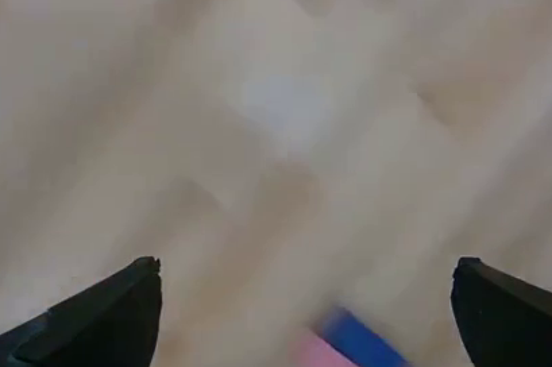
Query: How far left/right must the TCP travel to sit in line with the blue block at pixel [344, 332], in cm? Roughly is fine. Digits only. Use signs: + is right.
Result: 4
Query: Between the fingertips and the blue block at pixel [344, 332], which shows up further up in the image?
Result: the fingertips
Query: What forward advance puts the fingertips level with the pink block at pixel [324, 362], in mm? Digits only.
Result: 160
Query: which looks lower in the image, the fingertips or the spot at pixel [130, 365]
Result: the spot at pixel [130, 365]
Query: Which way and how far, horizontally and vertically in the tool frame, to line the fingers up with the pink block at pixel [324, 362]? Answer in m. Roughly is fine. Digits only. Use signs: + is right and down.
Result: 0.03, 0.16
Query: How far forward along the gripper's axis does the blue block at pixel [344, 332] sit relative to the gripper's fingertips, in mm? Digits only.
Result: 169
